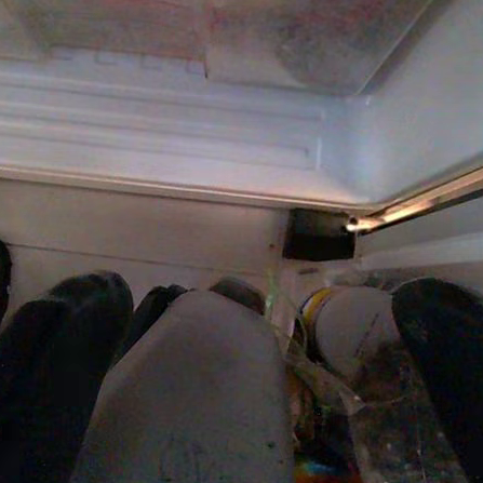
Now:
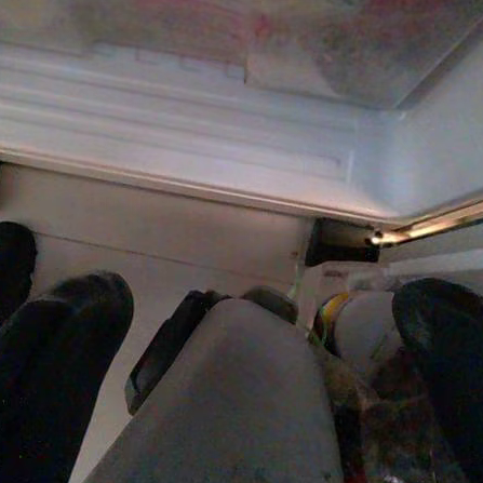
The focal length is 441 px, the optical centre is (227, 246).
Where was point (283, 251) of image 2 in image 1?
[260, 244]
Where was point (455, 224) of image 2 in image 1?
[428, 205]
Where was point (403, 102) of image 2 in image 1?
[366, 87]
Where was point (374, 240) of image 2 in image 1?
[349, 227]
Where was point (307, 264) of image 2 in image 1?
[284, 255]
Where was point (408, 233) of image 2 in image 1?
[383, 218]
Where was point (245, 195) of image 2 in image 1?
[217, 191]
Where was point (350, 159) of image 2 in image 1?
[319, 148]
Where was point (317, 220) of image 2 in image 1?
[291, 211]
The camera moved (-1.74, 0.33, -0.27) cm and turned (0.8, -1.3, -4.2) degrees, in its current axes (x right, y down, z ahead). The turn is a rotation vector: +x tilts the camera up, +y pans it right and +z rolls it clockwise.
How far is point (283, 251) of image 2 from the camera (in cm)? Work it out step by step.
Match in image 1: (260, 244)
Lens distortion: small
With the camera's turn undone = (260, 244) rotated by (-0.8, 1.3, 4.2) degrees = (270, 253)
Parallax in x = 270 - 283 = -13 px
Pixels from centre = 270 - 227 = 43 px
Depth = (focal length * move right - pixels from centre * move ahead) / parallax = (441 * (-1.74) - 43 * (-0.27)) / (-13) = (-767.34 - (-11.61)) / (-13) = -755.73 / (-13) = 58.1 cm
